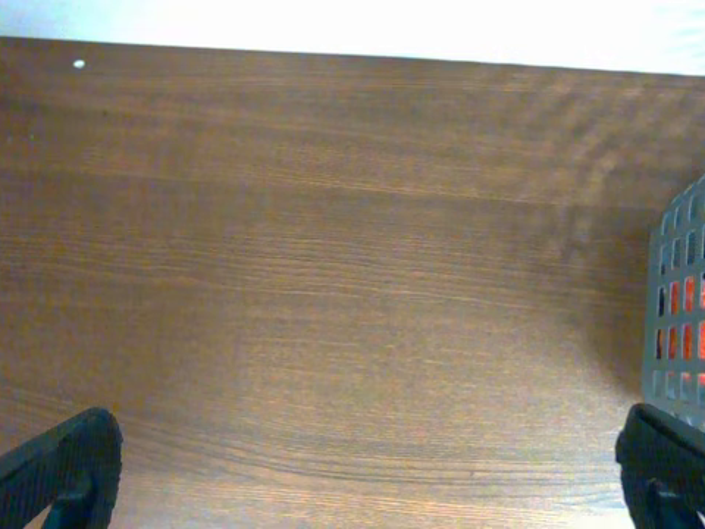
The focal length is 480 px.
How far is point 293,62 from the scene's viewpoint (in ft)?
1.660

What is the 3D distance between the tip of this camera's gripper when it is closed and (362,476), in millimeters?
360

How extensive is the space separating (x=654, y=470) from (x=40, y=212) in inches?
22.17

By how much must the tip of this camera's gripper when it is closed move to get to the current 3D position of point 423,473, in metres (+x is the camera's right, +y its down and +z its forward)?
(0.057, 0.151, 0.322)

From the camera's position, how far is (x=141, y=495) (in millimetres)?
435

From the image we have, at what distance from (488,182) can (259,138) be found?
23.5cm

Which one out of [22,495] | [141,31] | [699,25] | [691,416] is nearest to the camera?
[22,495]

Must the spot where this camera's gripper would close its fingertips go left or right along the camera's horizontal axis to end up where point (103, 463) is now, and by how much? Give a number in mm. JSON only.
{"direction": "left", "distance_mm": 50}

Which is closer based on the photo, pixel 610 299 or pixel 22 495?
pixel 22 495

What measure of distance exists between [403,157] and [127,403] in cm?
34.9

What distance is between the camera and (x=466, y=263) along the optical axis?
44.9 centimetres

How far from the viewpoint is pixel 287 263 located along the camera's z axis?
0.465 meters

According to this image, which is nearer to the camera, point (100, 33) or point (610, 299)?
point (610, 299)

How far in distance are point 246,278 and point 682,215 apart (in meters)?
0.398

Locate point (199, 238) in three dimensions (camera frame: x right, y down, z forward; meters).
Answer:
(-0.148, -0.025, 0.478)

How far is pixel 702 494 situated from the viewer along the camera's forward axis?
61 mm

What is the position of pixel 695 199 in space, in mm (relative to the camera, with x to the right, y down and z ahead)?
(288, -55, 376)

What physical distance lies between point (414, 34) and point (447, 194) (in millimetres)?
158

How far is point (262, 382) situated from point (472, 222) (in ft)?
0.815

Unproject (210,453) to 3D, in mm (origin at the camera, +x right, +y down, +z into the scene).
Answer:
(-126, 169, 437)

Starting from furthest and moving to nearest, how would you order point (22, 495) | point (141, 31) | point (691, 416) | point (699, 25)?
point (141, 31)
point (699, 25)
point (691, 416)
point (22, 495)

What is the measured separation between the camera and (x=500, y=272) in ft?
1.457

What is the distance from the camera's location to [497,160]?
46.6 centimetres

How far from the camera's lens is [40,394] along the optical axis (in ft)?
1.514

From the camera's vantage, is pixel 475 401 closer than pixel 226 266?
Yes

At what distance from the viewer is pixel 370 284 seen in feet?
1.488

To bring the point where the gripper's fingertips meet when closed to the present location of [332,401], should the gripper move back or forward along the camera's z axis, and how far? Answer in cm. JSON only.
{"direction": "forward", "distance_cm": 34.1}
